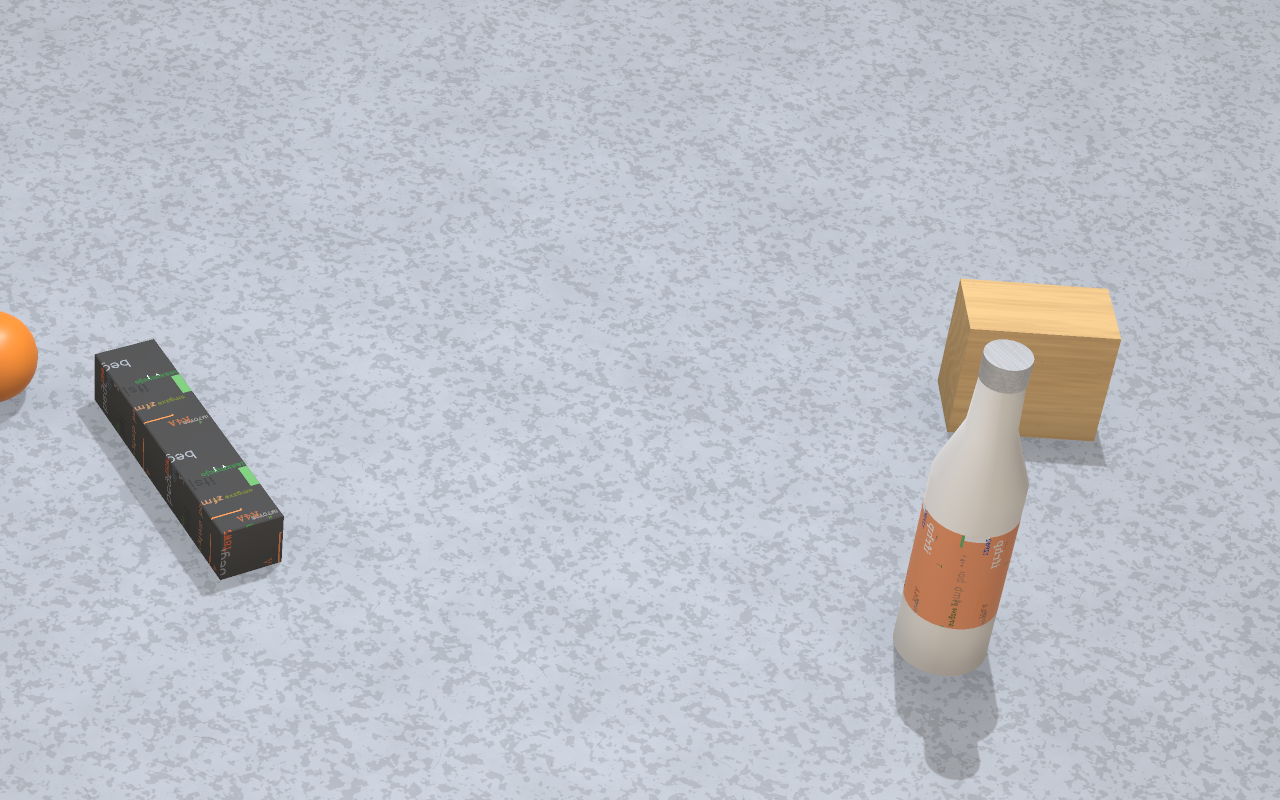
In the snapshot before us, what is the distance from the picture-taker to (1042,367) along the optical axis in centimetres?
203.3

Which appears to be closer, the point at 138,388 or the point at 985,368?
the point at 985,368

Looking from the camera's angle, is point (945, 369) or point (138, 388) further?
point (945, 369)

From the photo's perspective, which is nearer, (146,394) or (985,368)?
(985,368)

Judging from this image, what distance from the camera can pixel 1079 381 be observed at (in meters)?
2.041

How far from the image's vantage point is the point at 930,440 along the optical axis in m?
2.055

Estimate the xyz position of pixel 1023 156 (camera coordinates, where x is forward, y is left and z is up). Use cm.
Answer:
(235.0, -30.0, 19.1)

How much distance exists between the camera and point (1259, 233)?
2.302 metres

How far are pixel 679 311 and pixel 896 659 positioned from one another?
36.9 cm

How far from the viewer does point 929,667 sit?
6.131 feet

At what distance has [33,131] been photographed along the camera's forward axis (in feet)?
7.292

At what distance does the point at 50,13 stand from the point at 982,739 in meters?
0.991

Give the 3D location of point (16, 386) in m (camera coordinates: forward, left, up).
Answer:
(1.952, 0.406, 0.009)

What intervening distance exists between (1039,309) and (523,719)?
19.15 inches

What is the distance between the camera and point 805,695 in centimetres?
184.3

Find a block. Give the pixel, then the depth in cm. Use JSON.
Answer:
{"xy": [1057, 342], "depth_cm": 202.0}

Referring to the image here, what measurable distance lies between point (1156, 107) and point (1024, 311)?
0.462m

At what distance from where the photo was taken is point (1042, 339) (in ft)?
6.619
